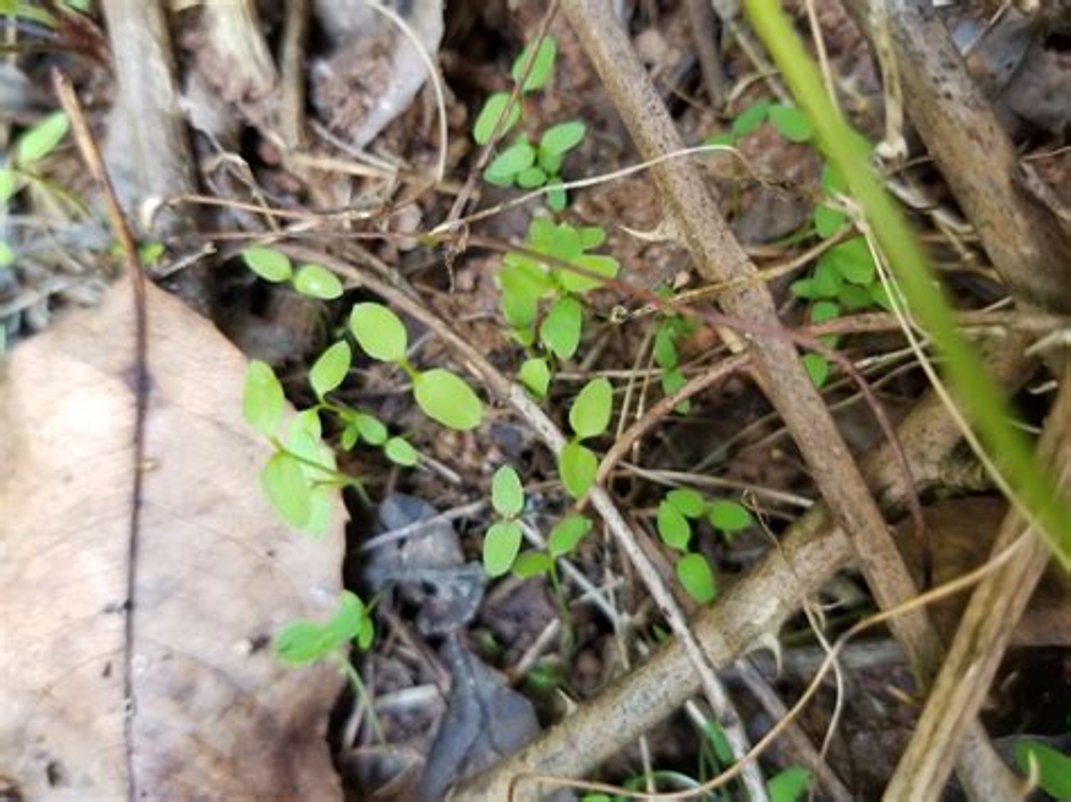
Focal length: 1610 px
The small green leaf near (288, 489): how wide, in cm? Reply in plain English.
It measures about 0.6cm.
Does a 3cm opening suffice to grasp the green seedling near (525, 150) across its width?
Yes.
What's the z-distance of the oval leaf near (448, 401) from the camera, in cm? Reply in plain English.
Roughly 21.1cm.
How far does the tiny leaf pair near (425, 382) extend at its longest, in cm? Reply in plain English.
2.2cm, roughly.
